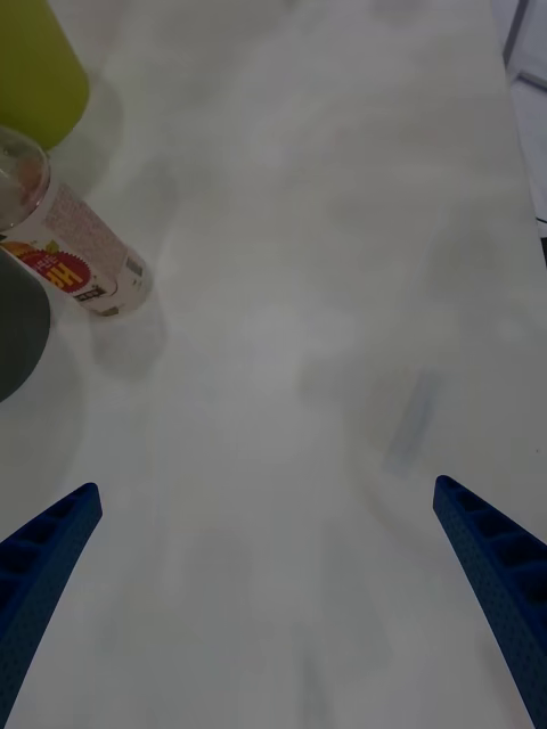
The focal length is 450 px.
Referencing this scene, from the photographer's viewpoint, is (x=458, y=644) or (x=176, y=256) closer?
(x=458, y=644)

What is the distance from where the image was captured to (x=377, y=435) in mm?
331

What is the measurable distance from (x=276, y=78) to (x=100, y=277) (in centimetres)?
27.6

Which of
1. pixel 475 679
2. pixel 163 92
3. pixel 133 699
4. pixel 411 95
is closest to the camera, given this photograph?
pixel 475 679

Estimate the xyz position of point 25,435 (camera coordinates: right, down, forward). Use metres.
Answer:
(-0.216, 0.060, 0.390)

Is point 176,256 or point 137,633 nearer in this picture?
point 137,633

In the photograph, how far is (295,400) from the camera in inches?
13.78

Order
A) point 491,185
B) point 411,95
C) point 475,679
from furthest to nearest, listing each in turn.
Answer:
point 411,95
point 491,185
point 475,679

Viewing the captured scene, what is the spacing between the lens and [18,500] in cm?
37.4

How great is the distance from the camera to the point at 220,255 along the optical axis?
1.314 feet

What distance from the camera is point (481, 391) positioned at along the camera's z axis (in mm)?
326

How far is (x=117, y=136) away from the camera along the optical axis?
0.467m

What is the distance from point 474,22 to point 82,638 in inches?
24.81

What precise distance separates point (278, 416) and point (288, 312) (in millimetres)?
87

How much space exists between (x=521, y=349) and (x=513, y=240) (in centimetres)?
9.1

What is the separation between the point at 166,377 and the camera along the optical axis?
378 mm

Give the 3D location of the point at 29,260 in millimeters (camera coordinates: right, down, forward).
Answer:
(-168, -74, 309)

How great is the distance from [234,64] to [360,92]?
0.461 ft

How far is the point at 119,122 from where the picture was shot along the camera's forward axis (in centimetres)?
47.2

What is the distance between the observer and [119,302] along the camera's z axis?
0.383m

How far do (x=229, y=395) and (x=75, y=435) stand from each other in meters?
0.139

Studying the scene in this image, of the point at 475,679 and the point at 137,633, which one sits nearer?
the point at 475,679

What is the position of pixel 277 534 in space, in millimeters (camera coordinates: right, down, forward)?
(4, 122, 325)
